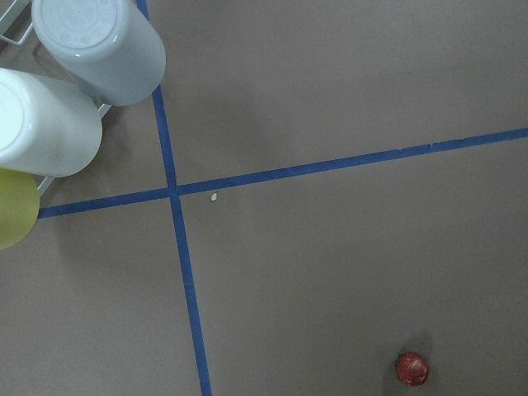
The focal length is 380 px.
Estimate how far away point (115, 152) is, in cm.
37.6
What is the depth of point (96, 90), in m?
0.27
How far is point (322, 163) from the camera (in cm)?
38.9
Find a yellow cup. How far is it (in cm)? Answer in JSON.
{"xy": [19, 194], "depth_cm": 27.7}
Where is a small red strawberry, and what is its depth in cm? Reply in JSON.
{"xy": [411, 366], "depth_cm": 36.9}
